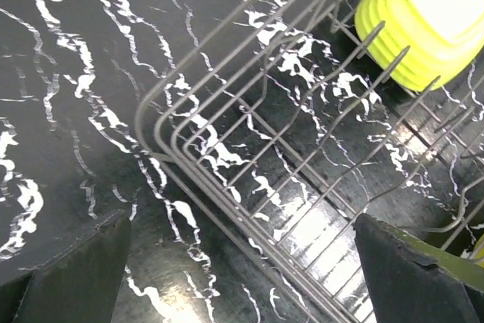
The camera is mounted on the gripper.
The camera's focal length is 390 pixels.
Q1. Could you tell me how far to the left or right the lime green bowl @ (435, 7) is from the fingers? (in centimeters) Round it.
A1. right 14

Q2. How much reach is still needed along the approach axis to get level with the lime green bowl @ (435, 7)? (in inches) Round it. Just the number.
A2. 8

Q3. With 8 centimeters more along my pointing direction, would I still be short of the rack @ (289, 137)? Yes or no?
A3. yes

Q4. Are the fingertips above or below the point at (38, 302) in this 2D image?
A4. above

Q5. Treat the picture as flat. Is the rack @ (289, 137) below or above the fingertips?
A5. above

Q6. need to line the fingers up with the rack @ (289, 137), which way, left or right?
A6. right

